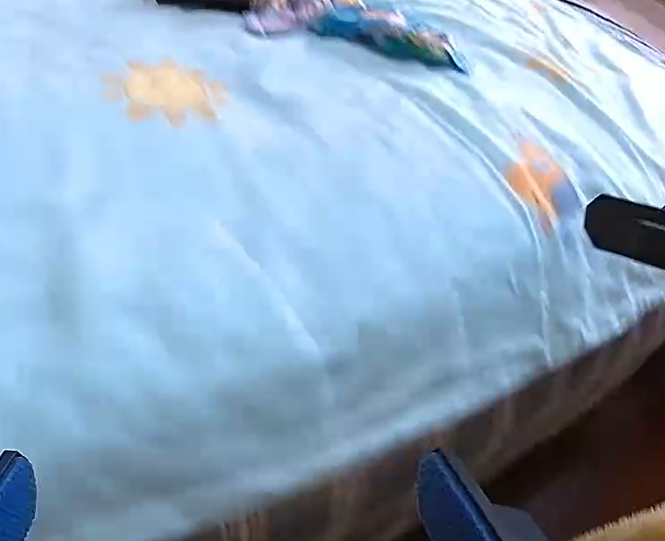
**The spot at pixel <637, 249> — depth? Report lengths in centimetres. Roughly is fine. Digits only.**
16

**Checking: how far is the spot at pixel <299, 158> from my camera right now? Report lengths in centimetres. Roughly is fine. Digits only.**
21

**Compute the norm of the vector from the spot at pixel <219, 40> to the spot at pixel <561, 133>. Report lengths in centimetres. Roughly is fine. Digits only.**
20

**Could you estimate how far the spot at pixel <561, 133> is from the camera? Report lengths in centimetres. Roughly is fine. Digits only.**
29

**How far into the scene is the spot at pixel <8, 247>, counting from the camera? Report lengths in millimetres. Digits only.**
148

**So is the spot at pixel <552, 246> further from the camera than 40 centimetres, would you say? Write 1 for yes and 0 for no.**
0

